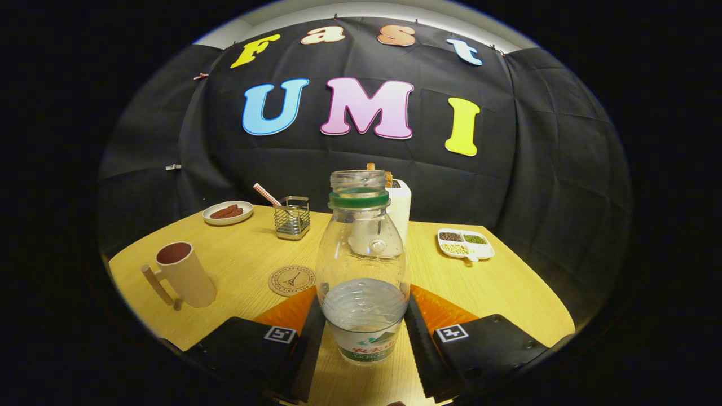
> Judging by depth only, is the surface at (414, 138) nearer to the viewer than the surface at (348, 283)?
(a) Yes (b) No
b
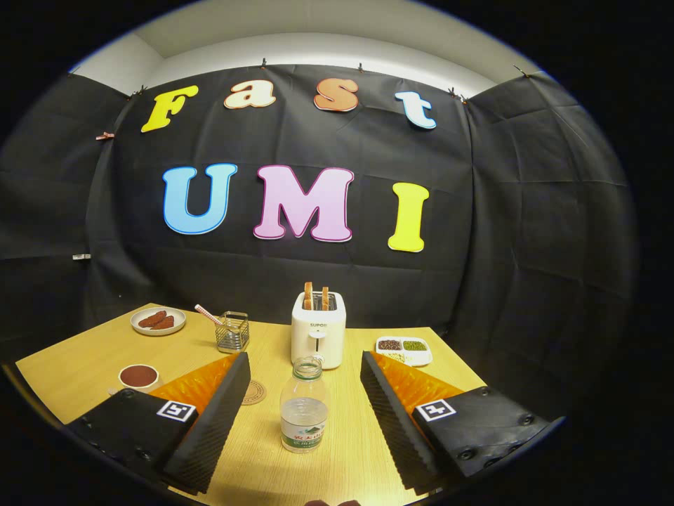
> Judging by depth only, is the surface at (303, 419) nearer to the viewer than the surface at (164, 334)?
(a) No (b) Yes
b
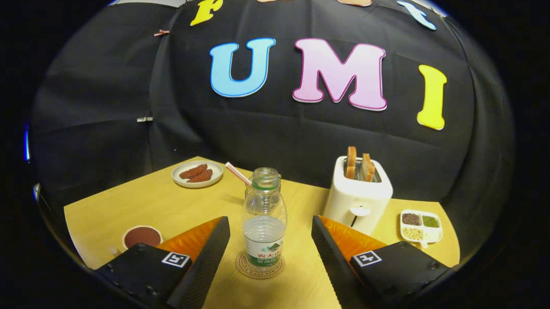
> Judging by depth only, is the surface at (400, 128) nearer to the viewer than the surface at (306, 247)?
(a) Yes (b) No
b
